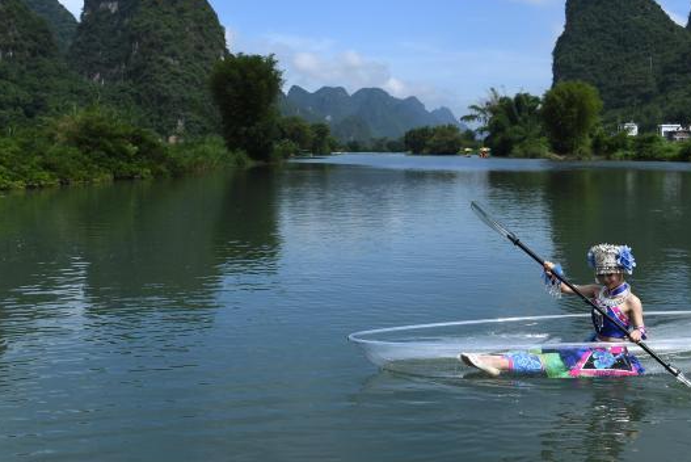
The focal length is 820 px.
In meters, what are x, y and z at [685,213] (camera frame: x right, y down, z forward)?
(12.89, -0.65, 30.27)

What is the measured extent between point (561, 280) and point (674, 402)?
1802 millimetres

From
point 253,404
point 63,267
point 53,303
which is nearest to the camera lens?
point 253,404

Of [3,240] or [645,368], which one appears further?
[3,240]

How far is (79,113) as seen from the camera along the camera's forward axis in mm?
52088

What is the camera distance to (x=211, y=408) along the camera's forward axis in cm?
879

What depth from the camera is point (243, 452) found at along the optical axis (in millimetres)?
7539

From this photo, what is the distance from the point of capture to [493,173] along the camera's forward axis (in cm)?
6696

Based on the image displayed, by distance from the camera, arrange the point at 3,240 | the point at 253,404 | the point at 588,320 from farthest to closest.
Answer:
the point at 3,240, the point at 588,320, the point at 253,404

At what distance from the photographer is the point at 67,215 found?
2940 centimetres

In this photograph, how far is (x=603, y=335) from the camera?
9453 millimetres

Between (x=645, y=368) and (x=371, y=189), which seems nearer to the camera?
(x=645, y=368)

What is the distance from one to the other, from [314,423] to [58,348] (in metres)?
4.68

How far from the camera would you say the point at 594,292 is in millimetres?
9734

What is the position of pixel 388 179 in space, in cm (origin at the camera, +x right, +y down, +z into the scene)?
(316, -376, 5924)

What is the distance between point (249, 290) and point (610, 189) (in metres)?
33.4

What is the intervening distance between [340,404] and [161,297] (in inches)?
272

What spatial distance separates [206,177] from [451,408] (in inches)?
2017

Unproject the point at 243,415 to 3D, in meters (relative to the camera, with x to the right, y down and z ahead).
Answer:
(-1.01, 1.85, 8.56)

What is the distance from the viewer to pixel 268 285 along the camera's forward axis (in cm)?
1600

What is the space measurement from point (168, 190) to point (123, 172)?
1138 centimetres

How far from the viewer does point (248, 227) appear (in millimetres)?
26216
